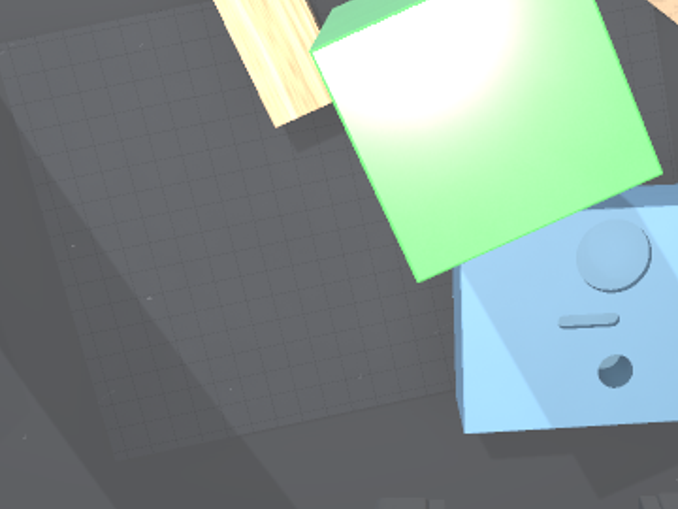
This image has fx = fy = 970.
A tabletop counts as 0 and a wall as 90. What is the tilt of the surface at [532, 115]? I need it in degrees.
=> 0
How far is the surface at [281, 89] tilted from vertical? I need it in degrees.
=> 90
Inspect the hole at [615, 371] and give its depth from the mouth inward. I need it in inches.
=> 1
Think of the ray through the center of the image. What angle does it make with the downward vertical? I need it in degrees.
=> 17
